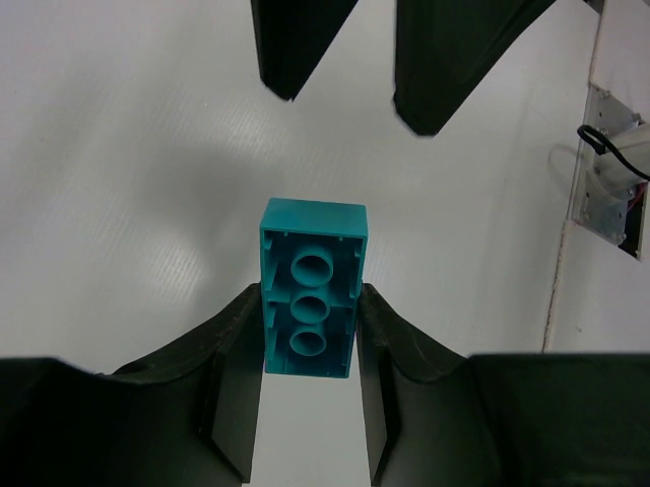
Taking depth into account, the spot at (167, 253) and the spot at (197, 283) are 1.3 inches apart.
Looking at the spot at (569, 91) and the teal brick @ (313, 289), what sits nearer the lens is the teal brick @ (313, 289).
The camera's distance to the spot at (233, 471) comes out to 3.6 inches.
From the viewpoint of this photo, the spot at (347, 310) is 5.3 inches away.
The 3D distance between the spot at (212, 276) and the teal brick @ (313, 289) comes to 8.0 inches.
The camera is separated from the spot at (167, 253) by 11.9 inches.
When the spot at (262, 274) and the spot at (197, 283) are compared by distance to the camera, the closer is the spot at (262, 274).
